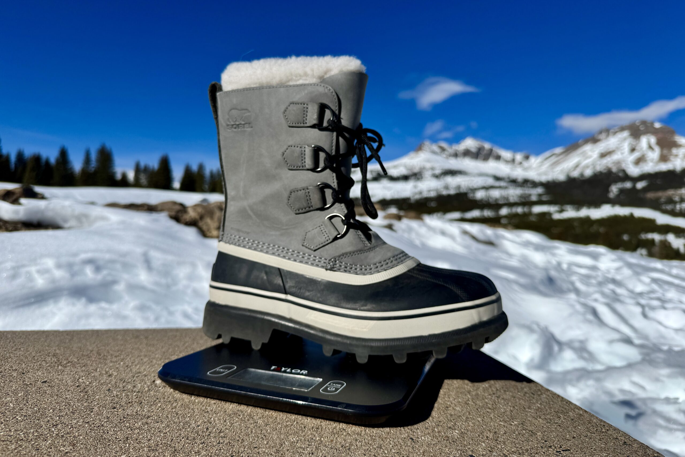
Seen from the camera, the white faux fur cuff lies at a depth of 446 mm.
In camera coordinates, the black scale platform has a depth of 391 mm.
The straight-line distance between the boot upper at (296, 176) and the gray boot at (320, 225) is 55 mm.
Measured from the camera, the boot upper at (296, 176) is 451 mm away.
